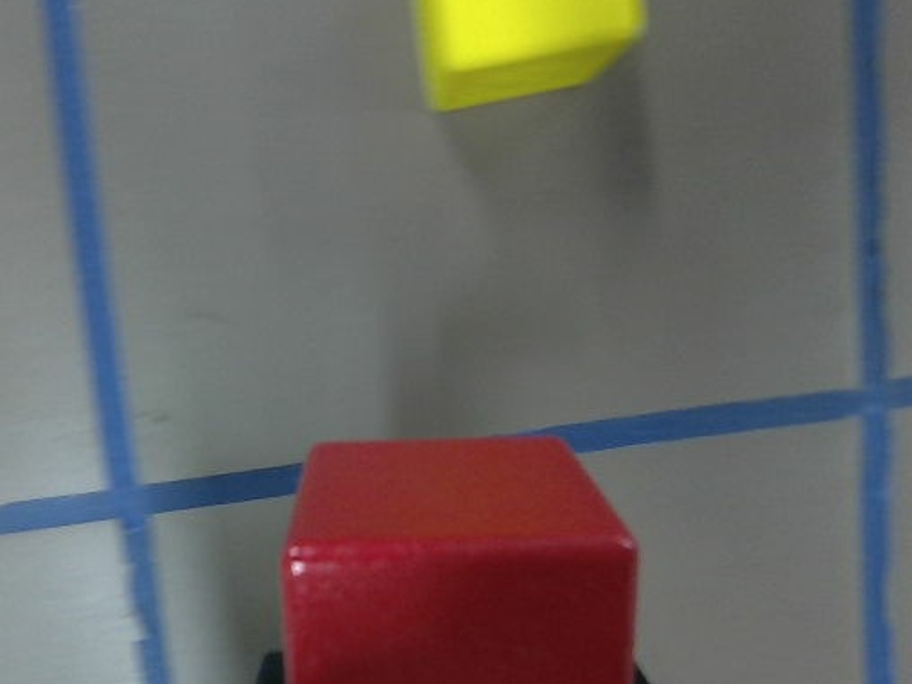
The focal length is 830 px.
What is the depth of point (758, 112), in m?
0.258
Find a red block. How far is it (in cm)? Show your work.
Pixel: (458, 577)
Edges: (286, 631), (631, 631)
Span in pixels = 631 − 286 = 345 px
True span ≈ 4.8 cm
Depth = focal length × true span / span in pixels = 830 × 4.8 / 345 = 11.5 cm
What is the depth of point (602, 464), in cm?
27.1
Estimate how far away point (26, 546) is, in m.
0.273
